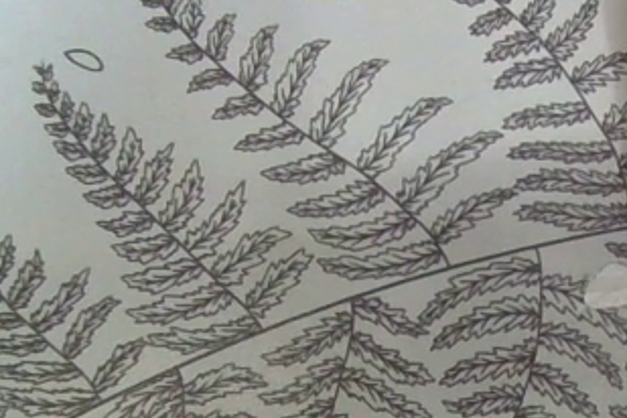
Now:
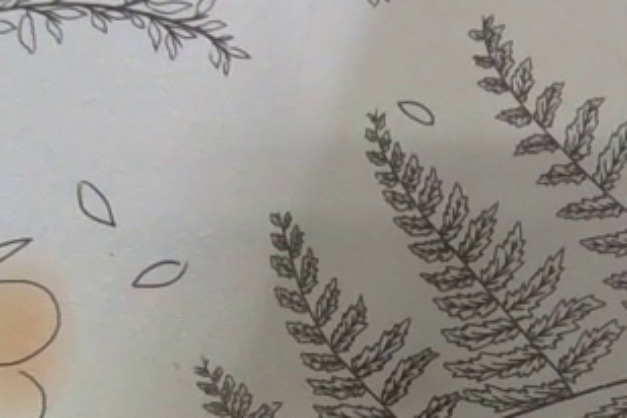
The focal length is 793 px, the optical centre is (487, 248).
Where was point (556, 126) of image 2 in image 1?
[230, 59]
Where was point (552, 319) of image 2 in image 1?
[237, 254]
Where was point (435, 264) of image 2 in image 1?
[111, 211]
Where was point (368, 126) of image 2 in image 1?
[35, 79]
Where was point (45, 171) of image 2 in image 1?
out of view
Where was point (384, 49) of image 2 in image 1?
[48, 0]
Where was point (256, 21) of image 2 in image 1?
out of view
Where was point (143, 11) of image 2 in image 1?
out of view
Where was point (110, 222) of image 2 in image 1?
out of view
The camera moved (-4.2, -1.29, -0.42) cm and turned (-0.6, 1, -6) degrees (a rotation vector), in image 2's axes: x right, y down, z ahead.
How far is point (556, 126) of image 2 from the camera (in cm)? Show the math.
Same point in image 1: (230, 59)
Lens distortion: small
With the camera's turn undone = (230, 59) rotated by (0.6, -1, 6) degrees = (236, 22)
Disparity in x = 236 - 556 = -320 px
Pixels from centre = 236 - 487 = -251 px
Depth = (focal length · move right - pixels from centre · move ahead) / disparity = (793 · (-4.2) - (-251) · (-0.42)) / (-320) = (-3330.6 - 105.42) / (-320) = -3436.02 / (-320) = 10.7 cm
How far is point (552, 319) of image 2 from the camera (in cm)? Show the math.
Same point in image 1: (237, 254)
Lens distortion: small
With the camera's turn undone = (237, 254) rotated by (0.6, -1, 6) degrees = (223, 219)
Disparity in x = 223 - 552 = -329 px
Pixels from centre = 223 - 487 = -264 px
Depth = (focal length · move right - pixels from centre · move ahead) / disparity = (793 · (-4.2) - (-264) · (-0.42)) / (-329) = (-3330.6 - 110.88) / (-329) = -3441.48 / (-329) = 10.5 cm
